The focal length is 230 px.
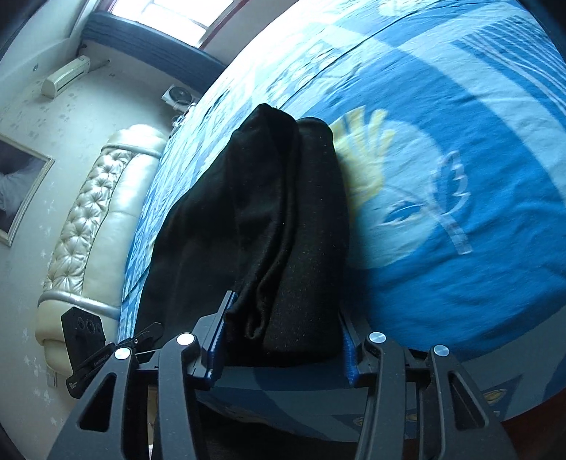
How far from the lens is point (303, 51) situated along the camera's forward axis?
0.32m

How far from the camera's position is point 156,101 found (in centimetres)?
218.7

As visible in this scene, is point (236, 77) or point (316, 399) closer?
point (316, 399)

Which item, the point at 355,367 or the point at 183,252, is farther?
the point at 183,252

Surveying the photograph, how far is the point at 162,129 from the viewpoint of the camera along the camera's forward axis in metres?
2.08

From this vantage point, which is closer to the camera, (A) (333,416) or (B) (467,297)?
(B) (467,297)

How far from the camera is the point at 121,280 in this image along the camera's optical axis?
101.4 cm

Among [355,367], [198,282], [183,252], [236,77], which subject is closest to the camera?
[355,367]

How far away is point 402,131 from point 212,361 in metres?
0.17

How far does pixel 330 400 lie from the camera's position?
0.372ft

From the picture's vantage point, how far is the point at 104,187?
1211 mm

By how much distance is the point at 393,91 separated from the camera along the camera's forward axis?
0.14 metres

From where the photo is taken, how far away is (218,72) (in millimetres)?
2327

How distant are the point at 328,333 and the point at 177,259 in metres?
0.20

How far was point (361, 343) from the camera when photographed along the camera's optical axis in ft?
0.25

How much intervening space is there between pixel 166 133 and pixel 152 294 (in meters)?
2.36

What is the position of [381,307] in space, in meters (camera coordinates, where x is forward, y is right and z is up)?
(0.102, 0.051, -0.039)

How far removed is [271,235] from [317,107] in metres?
0.17

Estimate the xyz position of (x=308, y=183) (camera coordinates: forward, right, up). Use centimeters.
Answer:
(12.3, 1.4, 2.6)

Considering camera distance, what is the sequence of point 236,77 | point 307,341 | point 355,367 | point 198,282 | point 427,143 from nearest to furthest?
point 355,367 < point 307,341 < point 427,143 < point 198,282 < point 236,77

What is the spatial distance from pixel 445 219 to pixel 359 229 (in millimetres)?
53

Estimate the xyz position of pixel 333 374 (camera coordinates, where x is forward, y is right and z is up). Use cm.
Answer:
(10.8, 3.0, -8.4)

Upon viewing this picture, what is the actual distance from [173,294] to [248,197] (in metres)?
0.16
